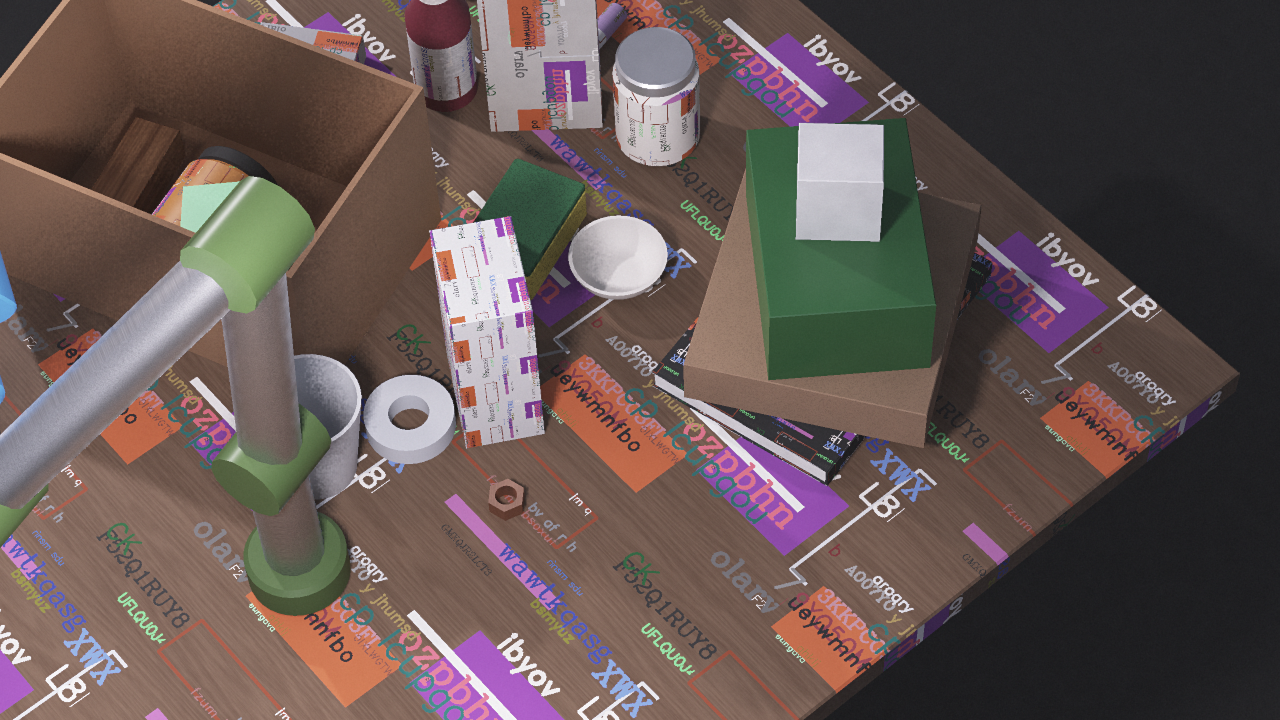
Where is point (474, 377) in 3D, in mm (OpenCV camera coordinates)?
(-124, 13, 2216)

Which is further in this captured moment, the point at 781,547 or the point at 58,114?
the point at 58,114

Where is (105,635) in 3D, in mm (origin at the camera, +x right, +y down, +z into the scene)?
(-398, 205, 2209)

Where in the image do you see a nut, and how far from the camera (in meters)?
(502,491), 2.263 meters

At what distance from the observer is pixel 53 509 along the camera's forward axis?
2272mm

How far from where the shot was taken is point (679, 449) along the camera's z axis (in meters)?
2.288

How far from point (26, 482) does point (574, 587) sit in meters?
0.461

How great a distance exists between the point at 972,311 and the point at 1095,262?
0.111 meters

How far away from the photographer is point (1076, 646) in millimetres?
2874

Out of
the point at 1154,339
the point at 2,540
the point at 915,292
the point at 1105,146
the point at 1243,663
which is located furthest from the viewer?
the point at 1105,146

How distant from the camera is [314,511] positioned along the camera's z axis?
2.154 m

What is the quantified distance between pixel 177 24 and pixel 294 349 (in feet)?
0.973

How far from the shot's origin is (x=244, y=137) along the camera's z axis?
245.2cm

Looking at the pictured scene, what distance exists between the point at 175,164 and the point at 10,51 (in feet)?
3.163

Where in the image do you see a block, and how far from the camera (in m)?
(142, 165), 2.409 m

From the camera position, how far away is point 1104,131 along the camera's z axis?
3227 millimetres

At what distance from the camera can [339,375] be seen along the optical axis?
88.06 inches

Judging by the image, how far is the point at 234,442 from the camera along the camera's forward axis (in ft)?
6.805

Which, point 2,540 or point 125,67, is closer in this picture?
point 2,540
